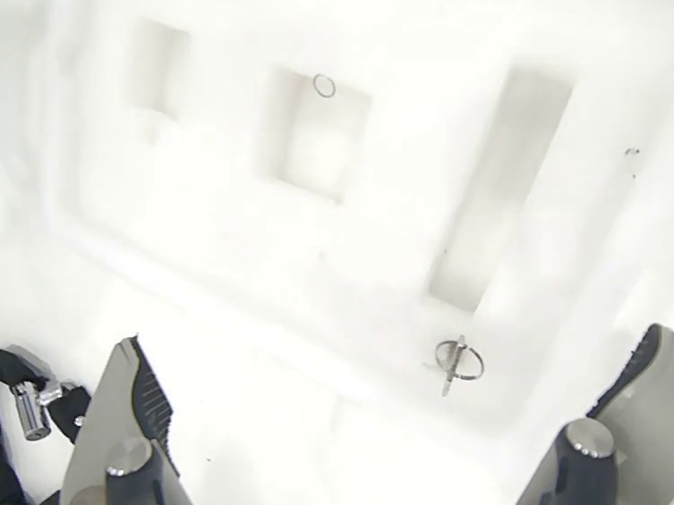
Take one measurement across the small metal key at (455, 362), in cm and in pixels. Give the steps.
True size ≈ 2.0 cm
Edges: (444, 339), (464, 380)
Apparent size = √((464 − 444)² + (380 − 339)²) = 46 px
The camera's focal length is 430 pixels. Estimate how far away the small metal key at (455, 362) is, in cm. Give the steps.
Distance = focal length × true size ÷ apparent size = 430 × 2.0 ÷ 46 = 18.7 cm
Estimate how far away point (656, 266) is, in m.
0.172
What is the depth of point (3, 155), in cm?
31.5
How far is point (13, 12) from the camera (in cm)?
27.5
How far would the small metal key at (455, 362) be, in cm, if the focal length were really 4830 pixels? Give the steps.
Distance = focal length × true size ÷ apparent size = 4830 × 2.0 ÷ 46 = 210.0 cm
